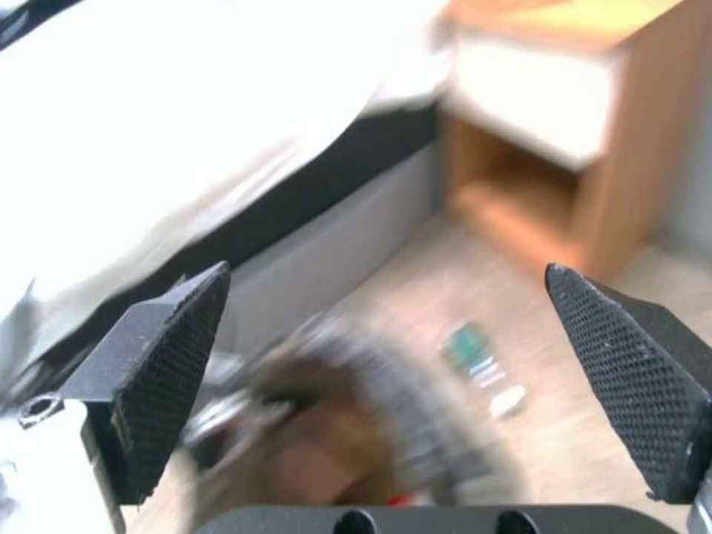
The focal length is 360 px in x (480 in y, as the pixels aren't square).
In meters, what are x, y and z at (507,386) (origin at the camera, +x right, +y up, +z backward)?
(0.260, -0.150, -0.608)

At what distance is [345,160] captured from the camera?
761 mm

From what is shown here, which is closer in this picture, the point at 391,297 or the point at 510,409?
the point at 510,409

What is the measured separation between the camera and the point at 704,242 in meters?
0.664

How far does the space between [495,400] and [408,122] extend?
18.33 inches

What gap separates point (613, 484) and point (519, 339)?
20.9 centimetres

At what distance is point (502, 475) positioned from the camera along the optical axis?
0.488 metres

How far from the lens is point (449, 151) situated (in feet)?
2.874

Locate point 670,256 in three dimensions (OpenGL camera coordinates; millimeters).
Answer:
(595, 17, -666)

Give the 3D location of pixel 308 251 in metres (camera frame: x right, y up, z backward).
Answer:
(-0.109, 0.030, -0.846)

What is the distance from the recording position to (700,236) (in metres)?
0.666

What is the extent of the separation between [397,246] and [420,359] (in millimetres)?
296

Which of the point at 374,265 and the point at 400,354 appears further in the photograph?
the point at 374,265

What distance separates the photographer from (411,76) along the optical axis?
2.489 feet

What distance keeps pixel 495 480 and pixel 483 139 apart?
63.9 cm

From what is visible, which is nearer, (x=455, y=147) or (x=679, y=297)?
(x=679, y=297)

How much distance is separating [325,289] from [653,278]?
66.1 cm

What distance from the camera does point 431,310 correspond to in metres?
0.724

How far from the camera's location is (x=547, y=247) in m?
0.738

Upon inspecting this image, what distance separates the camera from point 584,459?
1.708ft

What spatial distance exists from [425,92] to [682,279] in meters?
0.553
